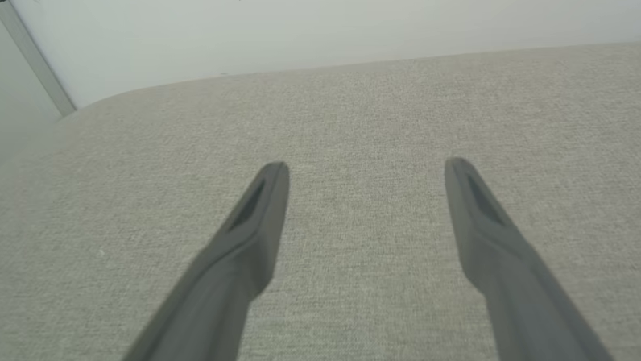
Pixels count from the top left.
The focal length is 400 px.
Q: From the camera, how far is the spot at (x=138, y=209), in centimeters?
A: Close to 27.9 centimeters.
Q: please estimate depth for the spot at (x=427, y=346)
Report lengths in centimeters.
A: It's 16.7 centimeters away.
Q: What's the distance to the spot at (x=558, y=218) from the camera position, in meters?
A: Depth: 0.193 meters.
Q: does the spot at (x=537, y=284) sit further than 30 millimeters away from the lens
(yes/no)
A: yes
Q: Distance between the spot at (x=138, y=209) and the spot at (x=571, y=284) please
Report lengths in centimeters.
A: The distance is about 25.7 centimeters.
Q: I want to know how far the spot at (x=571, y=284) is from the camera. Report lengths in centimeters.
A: It's roughly 16.8 centimeters from the lens.
